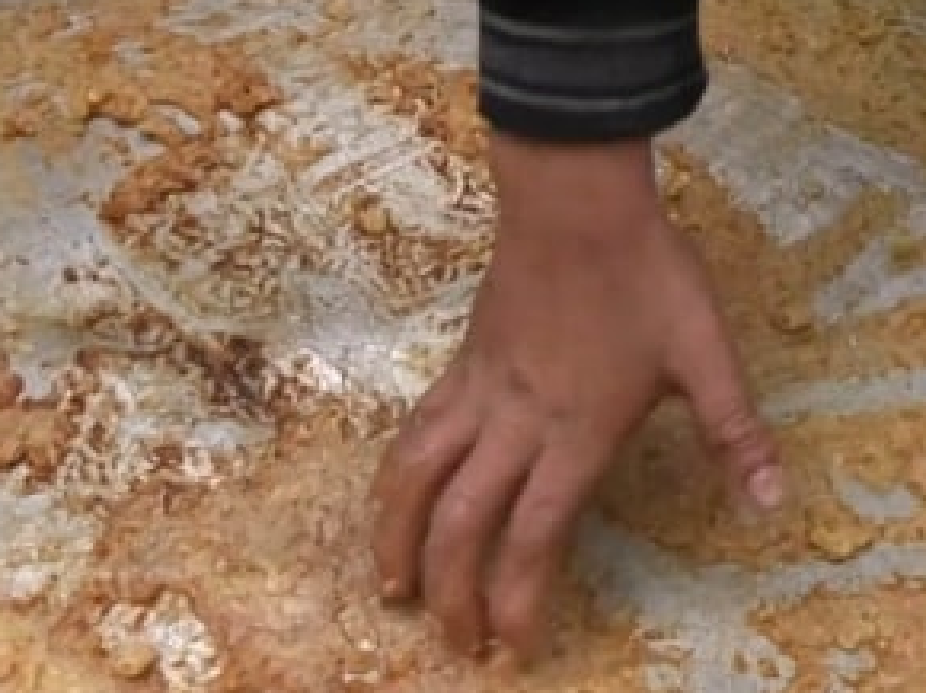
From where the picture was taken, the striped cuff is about 45.9 inches away.
